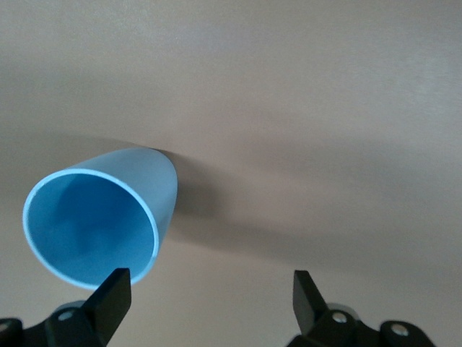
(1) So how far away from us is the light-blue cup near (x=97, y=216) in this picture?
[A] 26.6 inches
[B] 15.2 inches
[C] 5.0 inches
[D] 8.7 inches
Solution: D
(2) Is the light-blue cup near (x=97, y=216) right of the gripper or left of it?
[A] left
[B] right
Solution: A
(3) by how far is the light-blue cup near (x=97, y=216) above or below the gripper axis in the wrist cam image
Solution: up: 0.8 inches
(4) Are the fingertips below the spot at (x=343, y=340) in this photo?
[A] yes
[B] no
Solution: B
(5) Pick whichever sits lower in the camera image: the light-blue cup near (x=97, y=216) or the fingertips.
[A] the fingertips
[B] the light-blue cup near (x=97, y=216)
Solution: A
